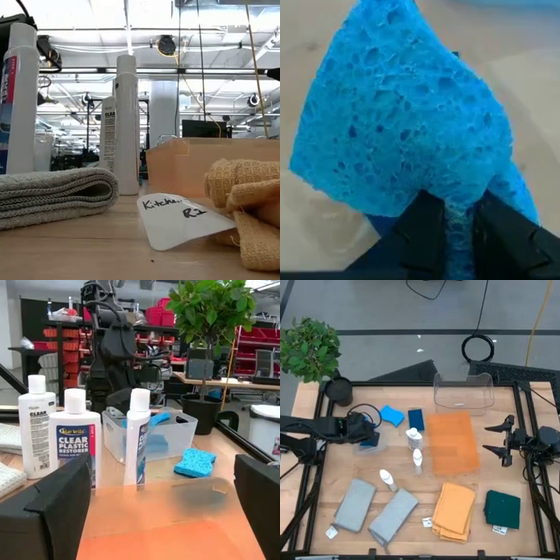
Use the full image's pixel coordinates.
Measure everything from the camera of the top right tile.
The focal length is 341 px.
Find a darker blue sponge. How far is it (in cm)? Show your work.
Position in the image: (523, 196)
Edges: (363, 212), (488, 88)
Apparent size = sqrt((488 - 363)**2 + (212 - 88)**2) = 176 px
True size ~ 5.4 cm
Distance = focal length * true size / apparent size = 341 * 5.4 / 176 = 10.5 cm
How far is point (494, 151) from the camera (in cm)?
9.1
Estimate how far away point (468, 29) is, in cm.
18.9
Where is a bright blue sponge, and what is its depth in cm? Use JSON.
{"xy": [394, 102], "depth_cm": 8.9}
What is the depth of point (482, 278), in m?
0.09
